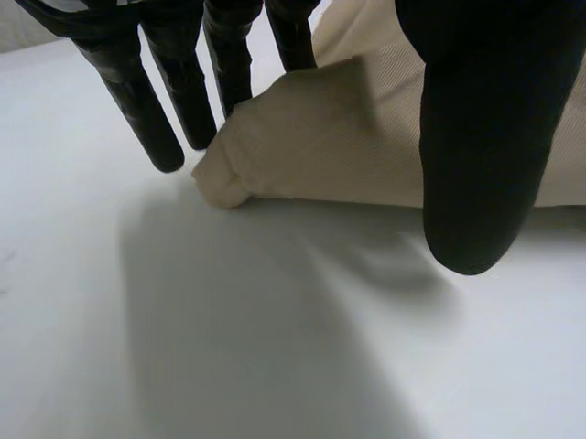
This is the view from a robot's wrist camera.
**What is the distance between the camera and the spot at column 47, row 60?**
505mm

